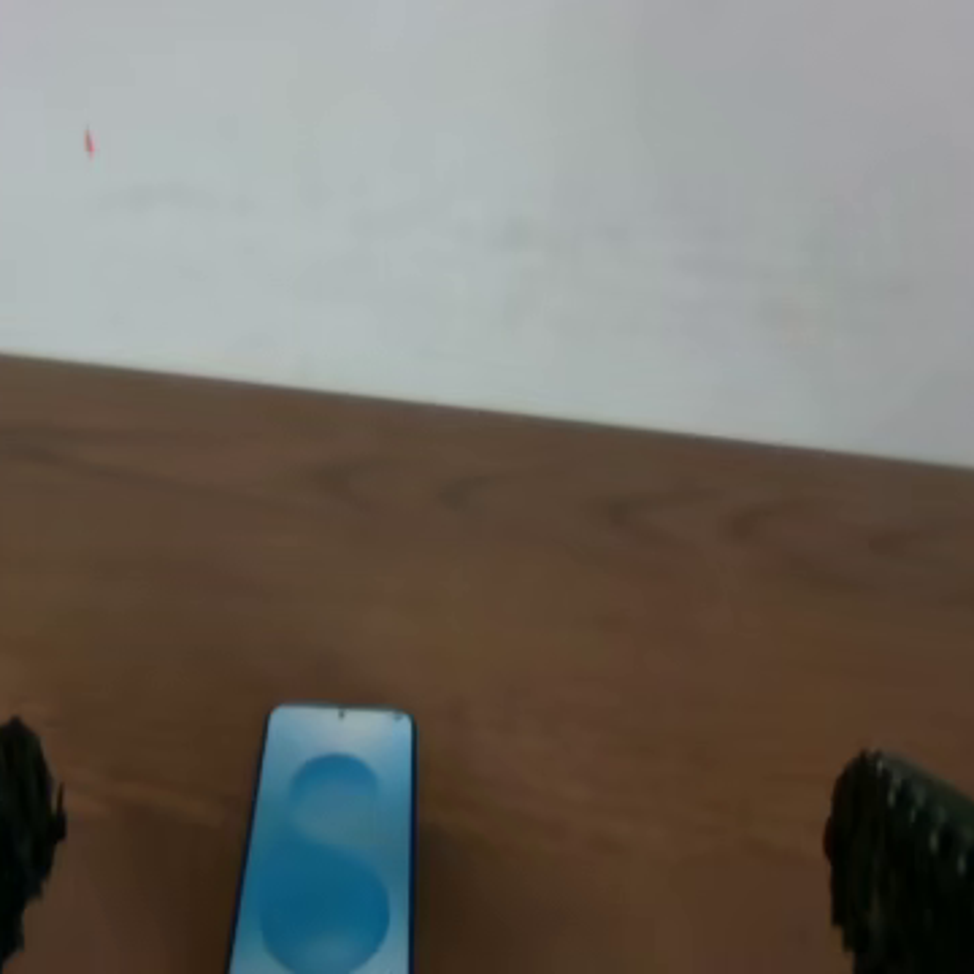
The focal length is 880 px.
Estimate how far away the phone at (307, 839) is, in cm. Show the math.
Physical size ≈ 7.3 cm
Edges: (250, 838), (412, 841)
Size in pixels = √((412 − 250)² + (841 − 838)²) = 162 px
Depth = focal length × physical size ÷ size in pixels = 880 × 7.3 ÷ 162 = 39.7 cm
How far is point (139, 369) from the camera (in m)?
0.656
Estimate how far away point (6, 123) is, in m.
0.545
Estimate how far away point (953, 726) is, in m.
0.502
